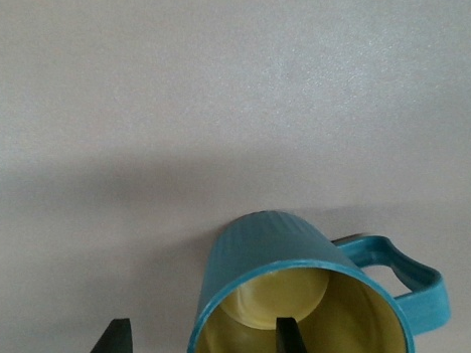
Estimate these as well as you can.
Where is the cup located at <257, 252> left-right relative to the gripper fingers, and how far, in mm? right by 21 millimetres
